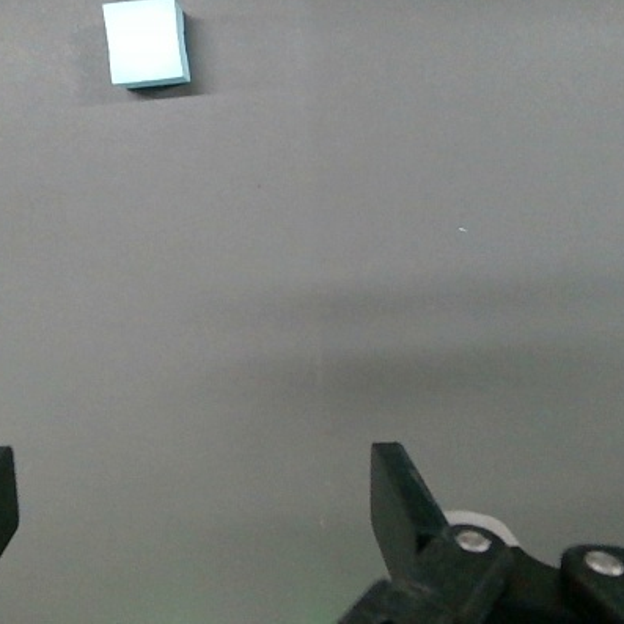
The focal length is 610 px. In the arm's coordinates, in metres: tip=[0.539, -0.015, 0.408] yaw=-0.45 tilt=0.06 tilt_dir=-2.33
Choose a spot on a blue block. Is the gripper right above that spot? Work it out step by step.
Blue block: at (146, 49)
Going straight down, the gripper lands at: (231, 255)
Gap right in the image ≈ -0.066 m
Gap up in the image ≈ 0.179 m
Image right, in the arm's axes = (cos(yaw), sin(yaw)) = (cos(-0.45), sin(-0.45)) = (0.900, -0.435)
Image up, in the arm's axes = (-sin(yaw), cos(yaw)) = (0.435, 0.900)
Move = gap right · image right + gap up · image up = -0.066 · (0.900, -0.435) + 0.179 · (0.435, 0.900) = (0.018, 0.190) m
Goal = tip + move = (0.539, -0.015) + (0.018, 0.190) = (0.557, 0.175) m
Distance to move = √(0.018² + 0.190²) = 0.191 m
Lined up (within 0.02 m)? 0.191 ≥ 0.02, so no
